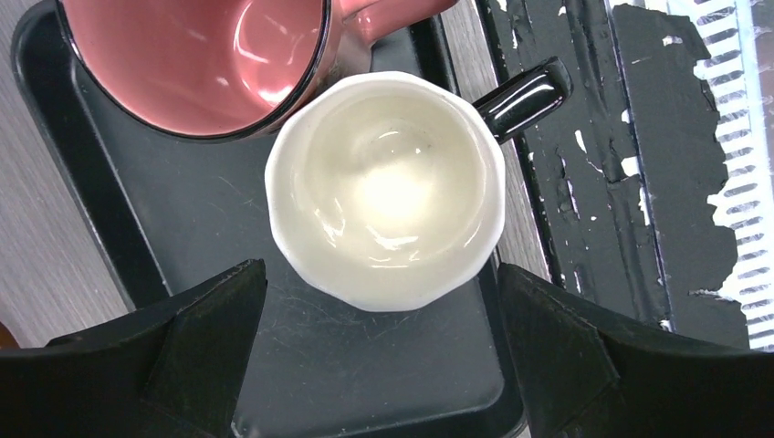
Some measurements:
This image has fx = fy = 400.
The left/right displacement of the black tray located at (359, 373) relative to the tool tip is 1.7cm to the left.
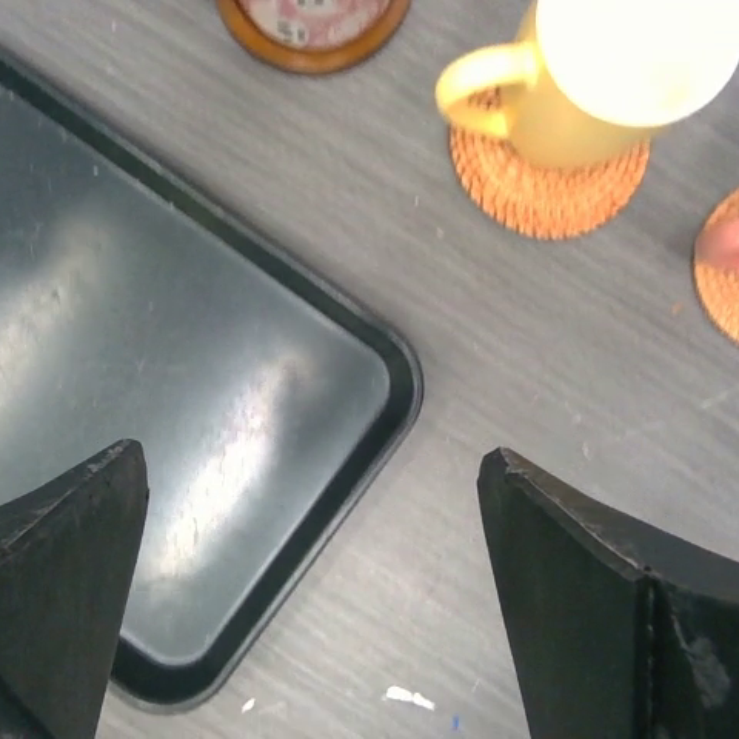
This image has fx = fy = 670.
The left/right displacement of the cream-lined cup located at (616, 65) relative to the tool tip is 12.4cm to the right.
